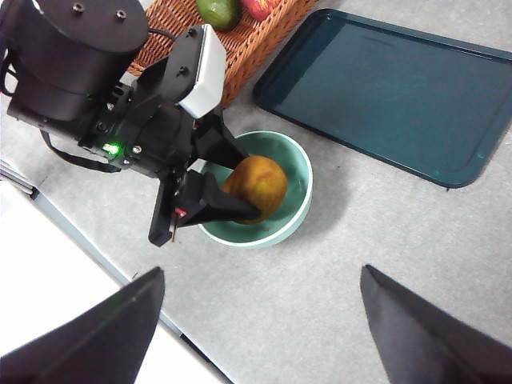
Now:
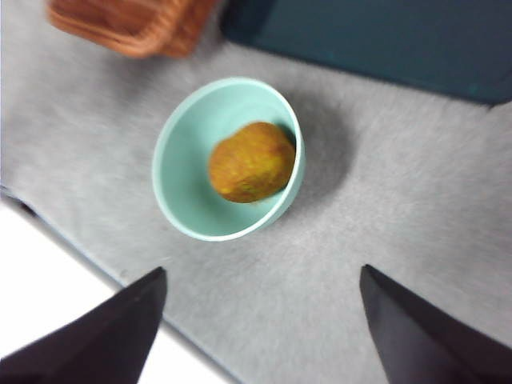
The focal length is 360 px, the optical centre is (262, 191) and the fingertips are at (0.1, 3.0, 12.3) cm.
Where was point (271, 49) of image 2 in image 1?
[289, 117]
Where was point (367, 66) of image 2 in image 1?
[362, 144]
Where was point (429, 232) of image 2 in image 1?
[394, 272]
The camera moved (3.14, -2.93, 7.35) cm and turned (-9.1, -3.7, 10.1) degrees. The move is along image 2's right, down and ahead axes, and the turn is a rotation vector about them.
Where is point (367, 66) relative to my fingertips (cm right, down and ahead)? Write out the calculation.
In image 1: (362, 144)
Lens distortion: small
Without the rotation = (362, 144) rotated by (9.1, 3.7, -10.1) degrees = (376, 63)
Parallax in x = 376 - 367 = 9 px, too small to triangulate
Estimated depth ≈ 28.1 cm
Right of the camera = (x - centre x) * depth / focal length = (367 - 262) * 28.1 / 360 = 8.2 cm
Down from the camera = (y - centre y) * depth / focal length = (66 - 191) * 28.1 / 360 = -9.8 cm
Offset = (right, down, depth) - fingertips = (8.2, -9.8, 28.1) - (0.1, 3.0, 12.3) = (8.1, -12.8, 15.8) cm
Is that point where the fingertips would close? no
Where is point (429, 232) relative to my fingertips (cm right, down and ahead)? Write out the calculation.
In image 1: (394, 272)
Lens distortion: small
Without the rotation = (394, 272) rotated by (9.1, 3.7, -10.1) degrees = (426, 189)
Parallax in y = 189 - 232 = -43 px
Pixels from centre = 189 - 191 = -2 px
Depth = (focal length * move down - pixels from centre * move ahead) / parallax = (360 * (-2.93) - (-2) * 7.35) / (-43) = (-1054.8 - (-14.7)) / (-43) = -1040.1 / (-43) = 24.2 cm
Right of the camera = (x - centre x) * depth / focal length = (429 - 262) * 24.2 / 360 = 11.2 cm
Down from the camera = (y - centre y) * depth / focal length = (232 - 191) * 24.2 / 360 = 2.8 cm
Offset = (right, down, depth) - fingertips = (11.2, 2.8, 24.2) - (0.1, 3.0, 12.3) = (11.1, -0.2, 11.9) cm
Is that point where the fingertips would close? no
